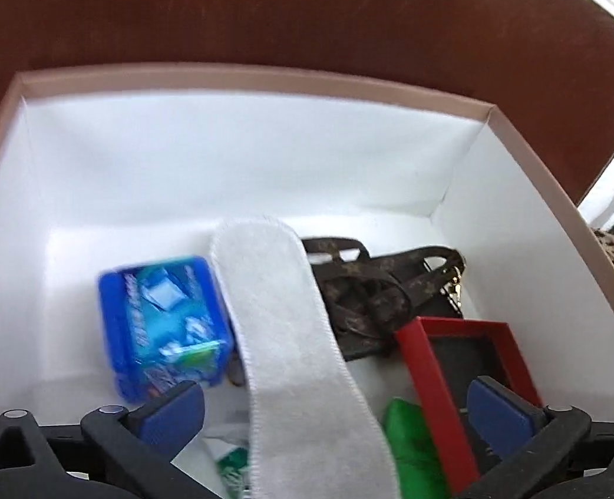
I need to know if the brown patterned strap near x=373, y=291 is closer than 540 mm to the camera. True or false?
true

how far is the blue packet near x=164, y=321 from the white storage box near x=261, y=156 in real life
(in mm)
126

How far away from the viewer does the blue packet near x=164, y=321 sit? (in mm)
193

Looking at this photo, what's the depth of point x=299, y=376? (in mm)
215

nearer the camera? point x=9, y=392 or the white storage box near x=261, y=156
point x=9, y=392

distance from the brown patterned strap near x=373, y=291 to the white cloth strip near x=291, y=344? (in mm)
74

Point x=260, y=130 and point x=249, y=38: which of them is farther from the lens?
point x=260, y=130

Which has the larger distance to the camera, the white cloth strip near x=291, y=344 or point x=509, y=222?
point x=509, y=222

